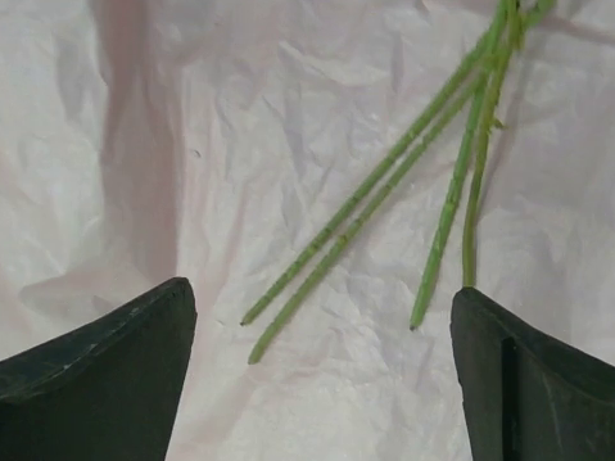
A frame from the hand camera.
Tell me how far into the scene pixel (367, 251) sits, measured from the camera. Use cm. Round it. Close to 28 centimetres.
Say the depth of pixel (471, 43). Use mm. That's 261 millimetres.
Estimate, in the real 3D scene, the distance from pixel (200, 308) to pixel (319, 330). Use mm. My estimate is 78 millimetres.
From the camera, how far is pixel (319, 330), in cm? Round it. Approximately 29 centimetres.
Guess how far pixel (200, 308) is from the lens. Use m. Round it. 0.33 metres.
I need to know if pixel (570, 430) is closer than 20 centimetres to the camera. yes
